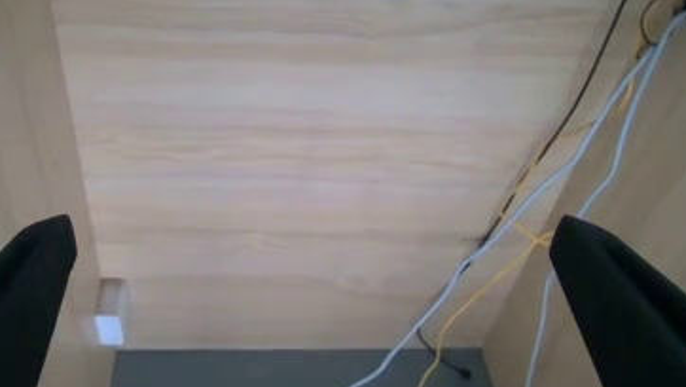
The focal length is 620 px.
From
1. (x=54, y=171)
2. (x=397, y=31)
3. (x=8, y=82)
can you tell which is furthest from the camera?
(x=397, y=31)

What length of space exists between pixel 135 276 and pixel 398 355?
20.31 inches

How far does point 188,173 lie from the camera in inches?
35.32

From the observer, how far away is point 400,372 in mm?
1192

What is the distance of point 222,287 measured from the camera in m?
1.05

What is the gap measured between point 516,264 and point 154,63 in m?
0.68

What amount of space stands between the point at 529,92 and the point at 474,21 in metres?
0.14

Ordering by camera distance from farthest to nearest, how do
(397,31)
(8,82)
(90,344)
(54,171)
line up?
(90,344) → (397,31) → (54,171) → (8,82)

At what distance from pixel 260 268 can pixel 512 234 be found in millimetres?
407

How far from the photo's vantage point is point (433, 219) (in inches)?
40.48

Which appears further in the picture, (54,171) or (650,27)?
(650,27)

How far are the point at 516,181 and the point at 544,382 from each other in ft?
1.07

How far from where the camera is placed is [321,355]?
1191 mm

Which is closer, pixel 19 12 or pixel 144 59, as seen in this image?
pixel 19 12

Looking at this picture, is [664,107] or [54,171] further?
[664,107]

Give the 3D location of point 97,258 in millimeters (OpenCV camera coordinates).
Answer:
(-378, 103, 964)

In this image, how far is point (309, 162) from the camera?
91.9 cm

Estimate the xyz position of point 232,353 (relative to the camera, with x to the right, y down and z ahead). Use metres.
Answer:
(-0.205, 0.302, 1.167)

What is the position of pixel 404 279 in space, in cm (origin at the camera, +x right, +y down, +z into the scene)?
(10.4, 15.2, 110.9)

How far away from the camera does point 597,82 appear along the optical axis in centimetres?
89.3

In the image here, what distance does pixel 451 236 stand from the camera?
3.469ft

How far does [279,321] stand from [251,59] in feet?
1.68

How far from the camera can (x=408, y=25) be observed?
0.81 metres
